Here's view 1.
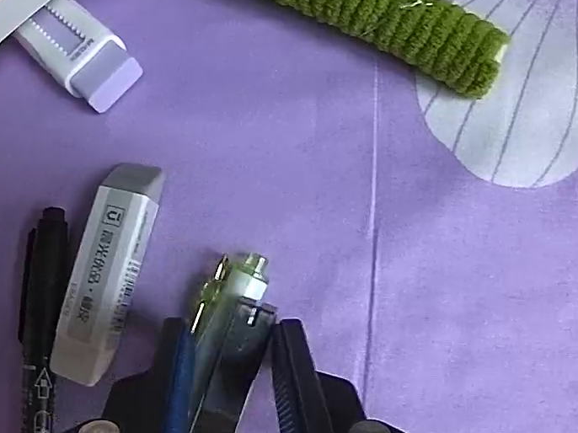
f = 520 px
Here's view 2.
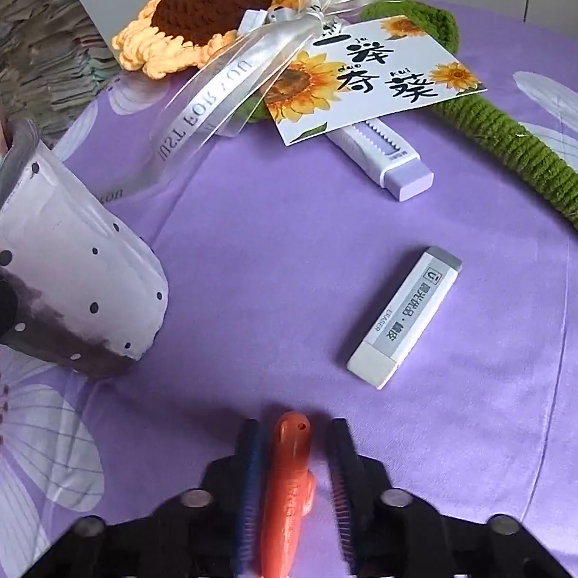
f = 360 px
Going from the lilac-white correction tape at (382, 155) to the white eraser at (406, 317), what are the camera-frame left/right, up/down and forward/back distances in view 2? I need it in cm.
Right 0.0 cm, down 7.6 cm, back 2.0 cm
